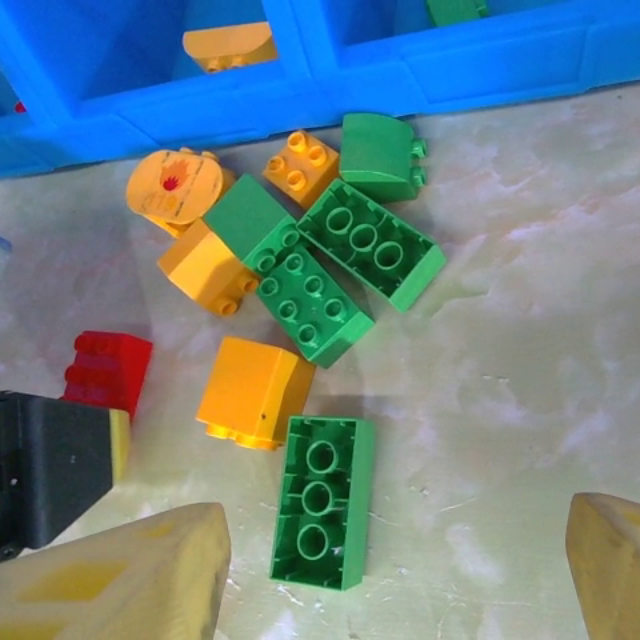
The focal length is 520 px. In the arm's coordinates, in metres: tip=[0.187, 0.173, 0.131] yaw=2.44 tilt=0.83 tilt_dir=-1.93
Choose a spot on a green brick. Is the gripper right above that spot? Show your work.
Green brick: pixel (299, 292)
Going straight down, the gripper lands at: (503, 510)
Gap right in the picture ≈ -0.079 m
Gap up in the picture ≈ 0.094 m
Picture right, in the arm's axes = (cos(yaw), sin(yaw)) = (cos(2.44), sin(2.44)) = (-0.764, 0.645)
Picture up, in the arm's axes = (-sin(yaw), cos(yaw)) = (-0.645, -0.764)
Move = gap right · picture right + gap up · picture up = -0.079 · (-0.764, 0.645) + 0.094 · (-0.645, -0.764) = (0.000, -0.123) m
Goal = tip + move = (0.187, 0.173) + (0.000, -0.123) = (0.187, 0.050) m
Distance to move = √(0.000² + (-0.123)²) = 0.123 m
Lined up (within 0.02 m)? 0.123 ≥ 0.02, so no
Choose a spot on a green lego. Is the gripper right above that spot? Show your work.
Green lego: pixel (326, 492)
Going straight down, the gripper lands at: (503, 510)
Gap right in the picture ≈ -0.069 m
Gap up in the picture ≈ 0.007 m
Picture right, in the arm's axes = (cos(yaw), sin(yaw)) = (cos(2.44), sin(2.44)) = (-0.764, 0.645)
Picture up, in the arm's axes = (-sin(yaw), cos(yaw)) = (-0.645, -0.764)
Move = gap right · picture right + gap up · picture up = -0.069 · (-0.764, 0.645) + 0.007 · (-0.645, -0.764) = (0.048, -0.050) m
Goal = tip + move = (0.187, 0.173) + (0.048, -0.050) = (0.235, 0.123) m
Distance to move = √(0.048² + (-0.050)²) = 0.069 m
Lined up (within 0.02 m)? 0.069 ≥ 0.02, so no
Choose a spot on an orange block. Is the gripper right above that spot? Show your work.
Orange block: pixel (306, 167)
Going straight down, the gripper lands at: (503, 510)
Gap right in the picture ≈ -0.079 m
Gap up in the picture ≈ 0.161 m
Picture right, in the arm's axes = (cos(yaw), sin(yaw)) = (cos(2.44), sin(2.44)) = (-0.764, 0.645)
Picture up, in the arm's axes = (-sin(yaw), cos(yaw)) = (-0.645, -0.764)
Move = gap right · picture right + gap up · picture up = -0.079 · (-0.764, 0.645) + 0.161 · (-0.645, -0.764) = (-0.043, -0.174) m
Goal = tip + move = (0.187, 0.173) + (-0.043, -0.174) = (0.144, -0.001) m
Distance to move = √((-0.043)² + (-0.174)²) = 0.179 m
Lined up (within 0.02 m)? 0.179 ≥ 0.02, so no
